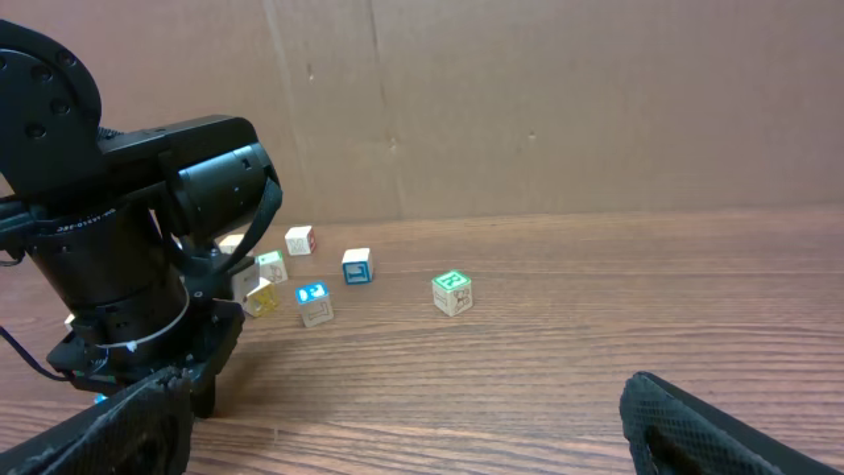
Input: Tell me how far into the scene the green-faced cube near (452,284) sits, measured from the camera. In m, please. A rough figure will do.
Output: 0.42m
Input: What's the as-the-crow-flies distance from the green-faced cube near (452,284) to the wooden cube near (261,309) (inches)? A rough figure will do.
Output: 8in
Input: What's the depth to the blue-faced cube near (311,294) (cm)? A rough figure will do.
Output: 43cm
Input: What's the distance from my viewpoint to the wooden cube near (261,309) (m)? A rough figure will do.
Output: 0.46m
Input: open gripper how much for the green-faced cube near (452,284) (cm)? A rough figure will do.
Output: 4cm
